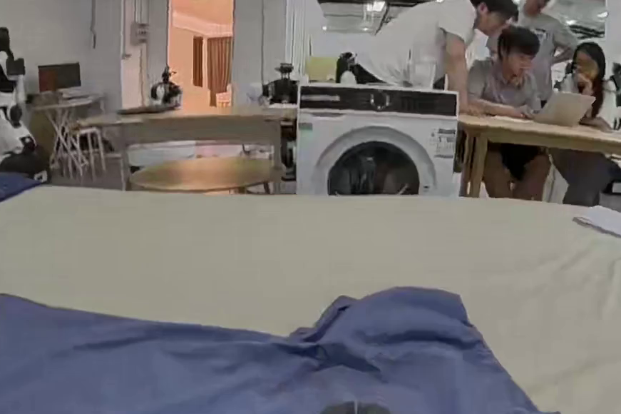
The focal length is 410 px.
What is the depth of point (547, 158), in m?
2.085
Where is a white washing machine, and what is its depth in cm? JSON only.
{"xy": [366, 138], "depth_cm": 143.2}
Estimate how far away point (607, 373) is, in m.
0.373
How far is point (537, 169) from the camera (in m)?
2.090
